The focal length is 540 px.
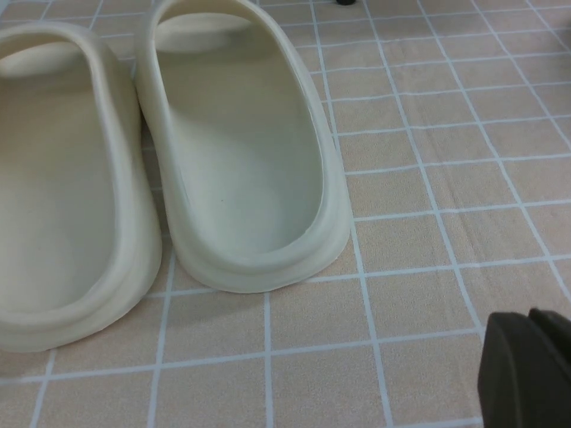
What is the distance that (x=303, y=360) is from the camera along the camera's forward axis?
239 mm

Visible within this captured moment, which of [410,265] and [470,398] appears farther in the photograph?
[410,265]

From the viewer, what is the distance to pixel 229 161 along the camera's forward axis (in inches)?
12.26

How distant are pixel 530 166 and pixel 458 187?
50mm

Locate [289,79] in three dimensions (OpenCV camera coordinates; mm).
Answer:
(2, -80, 320)

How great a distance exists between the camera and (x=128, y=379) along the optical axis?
0.783 feet

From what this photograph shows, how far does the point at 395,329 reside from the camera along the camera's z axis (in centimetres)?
24.6

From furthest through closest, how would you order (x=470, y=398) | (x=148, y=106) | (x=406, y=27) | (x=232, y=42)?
(x=406, y=27)
(x=232, y=42)
(x=148, y=106)
(x=470, y=398)

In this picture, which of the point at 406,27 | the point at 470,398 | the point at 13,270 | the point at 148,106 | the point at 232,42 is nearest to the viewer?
the point at 470,398

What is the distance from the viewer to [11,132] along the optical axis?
336mm

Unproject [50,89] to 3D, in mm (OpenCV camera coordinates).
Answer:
(-150, -80, 357)

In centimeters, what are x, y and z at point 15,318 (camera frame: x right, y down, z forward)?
(-11.3, 4.4, 23.4)

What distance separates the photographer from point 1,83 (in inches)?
13.12

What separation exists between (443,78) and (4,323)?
32.0cm

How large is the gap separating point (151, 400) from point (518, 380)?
17.9 centimetres

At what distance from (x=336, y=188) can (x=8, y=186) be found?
0.18 m

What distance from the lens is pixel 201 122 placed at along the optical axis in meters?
0.33

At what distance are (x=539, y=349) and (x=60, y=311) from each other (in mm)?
200

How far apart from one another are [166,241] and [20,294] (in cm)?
7.4

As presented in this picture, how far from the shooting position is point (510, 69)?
39.9 centimetres

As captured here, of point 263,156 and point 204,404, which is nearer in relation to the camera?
point 204,404

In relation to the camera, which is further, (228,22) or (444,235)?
(228,22)

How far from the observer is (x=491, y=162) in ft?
1.07
